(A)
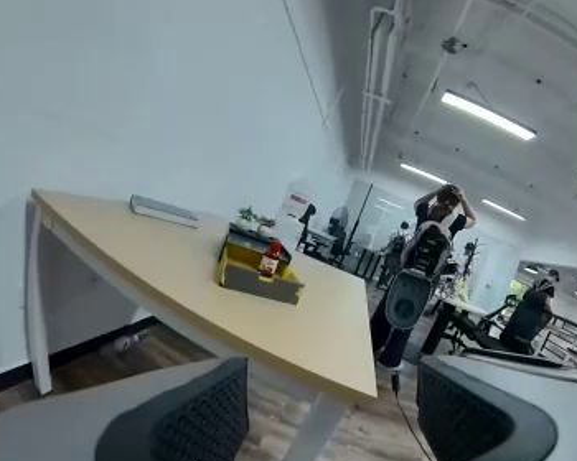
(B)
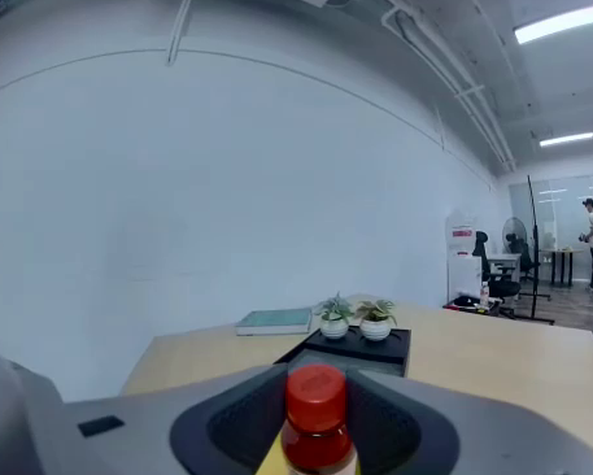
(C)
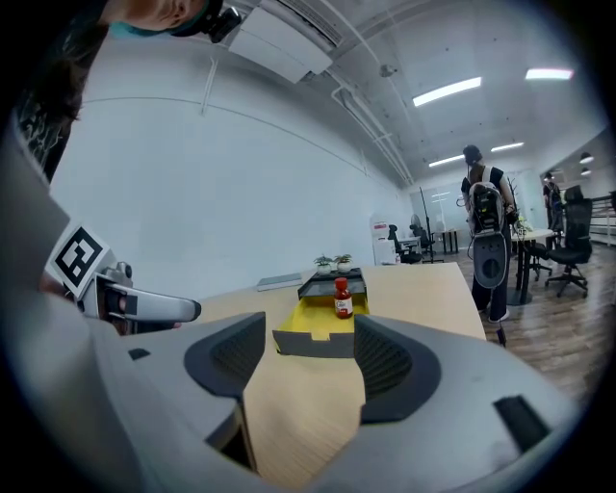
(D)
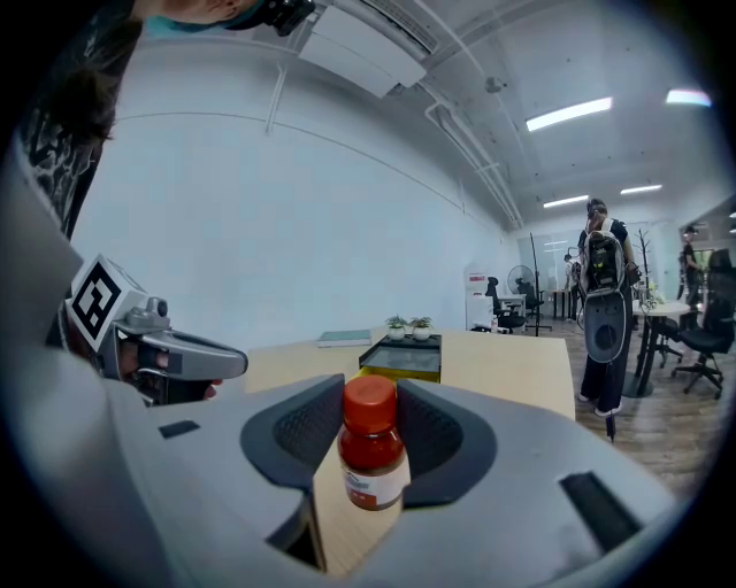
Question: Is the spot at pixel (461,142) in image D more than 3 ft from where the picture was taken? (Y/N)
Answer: Y

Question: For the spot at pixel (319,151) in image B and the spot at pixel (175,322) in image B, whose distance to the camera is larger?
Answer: The spot at pixel (319,151) in image B is more distant.

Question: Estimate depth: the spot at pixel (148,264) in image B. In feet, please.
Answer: That's 2.2 ft.

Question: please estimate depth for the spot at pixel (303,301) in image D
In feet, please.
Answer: Estimated at 3.1 ft.

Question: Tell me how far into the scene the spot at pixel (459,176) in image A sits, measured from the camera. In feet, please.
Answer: 15.1 ft from the camera.

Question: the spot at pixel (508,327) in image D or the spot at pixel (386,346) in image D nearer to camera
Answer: The spot at pixel (386,346) in image D is closer to the camera.

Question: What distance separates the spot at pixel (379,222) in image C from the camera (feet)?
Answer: Looks like 7.5 ft.

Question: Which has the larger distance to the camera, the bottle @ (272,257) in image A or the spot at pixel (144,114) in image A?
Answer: The spot at pixel (144,114) in image A is the more distant one.

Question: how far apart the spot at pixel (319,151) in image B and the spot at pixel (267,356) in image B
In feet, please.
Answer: Around 3.5 ft, point to point.

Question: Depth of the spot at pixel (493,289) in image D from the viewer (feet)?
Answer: Close to 8.6 ft.

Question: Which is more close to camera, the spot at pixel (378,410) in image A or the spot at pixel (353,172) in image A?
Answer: The spot at pixel (378,410) in image A is closest.

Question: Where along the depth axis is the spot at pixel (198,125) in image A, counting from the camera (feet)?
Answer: That's 4.0 ft.

